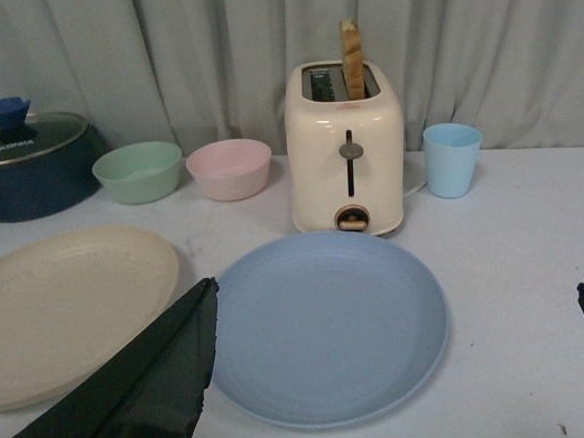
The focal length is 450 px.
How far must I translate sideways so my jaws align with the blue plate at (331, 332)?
Left: 2.2cm.
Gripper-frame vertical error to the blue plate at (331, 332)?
Down: 26.0cm.
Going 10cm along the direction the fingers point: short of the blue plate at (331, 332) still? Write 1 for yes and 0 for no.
1
